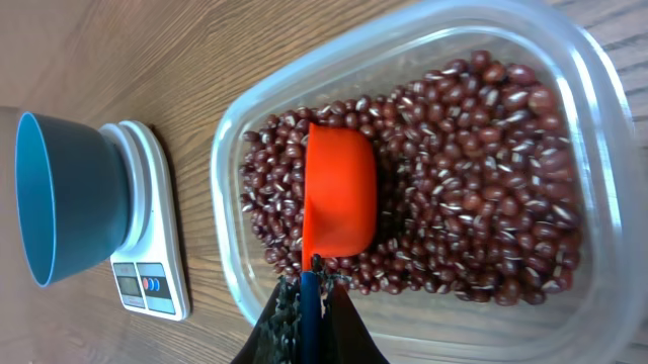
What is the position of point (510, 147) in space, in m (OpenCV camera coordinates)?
(0.067, -0.012, 0.117)

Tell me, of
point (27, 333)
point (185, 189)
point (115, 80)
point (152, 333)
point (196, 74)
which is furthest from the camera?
point (27, 333)

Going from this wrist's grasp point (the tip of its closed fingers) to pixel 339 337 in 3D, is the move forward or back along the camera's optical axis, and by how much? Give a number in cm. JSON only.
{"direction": "back", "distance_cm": 3.1}

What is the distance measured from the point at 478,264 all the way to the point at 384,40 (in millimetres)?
91

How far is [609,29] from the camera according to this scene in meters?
0.124

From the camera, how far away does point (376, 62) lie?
4.65 inches

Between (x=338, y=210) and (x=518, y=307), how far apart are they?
97 mm

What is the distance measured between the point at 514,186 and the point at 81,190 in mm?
316

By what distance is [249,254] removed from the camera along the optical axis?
169 millimetres

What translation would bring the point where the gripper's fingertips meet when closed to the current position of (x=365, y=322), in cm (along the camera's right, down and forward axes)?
(2.7, 5.3, 10.8)

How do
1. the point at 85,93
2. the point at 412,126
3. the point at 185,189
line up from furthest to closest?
the point at 85,93 → the point at 185,189 → the point at 412,126

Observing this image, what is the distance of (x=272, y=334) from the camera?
64 millimetres

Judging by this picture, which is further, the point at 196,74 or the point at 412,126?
the point at 196,74

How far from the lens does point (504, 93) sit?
0.375ft

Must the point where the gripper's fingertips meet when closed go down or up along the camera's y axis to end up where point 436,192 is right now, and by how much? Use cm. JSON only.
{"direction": "up", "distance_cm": 3.0}

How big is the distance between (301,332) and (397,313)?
5.49 inches

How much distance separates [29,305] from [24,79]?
59.6 centimetres

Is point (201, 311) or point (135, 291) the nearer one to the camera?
point (201, 311)

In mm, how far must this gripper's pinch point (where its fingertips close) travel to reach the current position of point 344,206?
44

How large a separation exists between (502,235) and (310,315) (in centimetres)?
8.4

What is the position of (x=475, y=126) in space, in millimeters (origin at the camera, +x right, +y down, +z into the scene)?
(58, -20, 123)

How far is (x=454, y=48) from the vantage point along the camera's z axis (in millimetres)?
110

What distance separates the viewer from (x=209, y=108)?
29.9 cm

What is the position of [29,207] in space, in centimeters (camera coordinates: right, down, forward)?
(-32.9, 3.1, 36.7)

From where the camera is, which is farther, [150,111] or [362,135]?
[150,111]

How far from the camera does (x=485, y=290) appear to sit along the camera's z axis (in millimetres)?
126

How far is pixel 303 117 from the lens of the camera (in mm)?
154
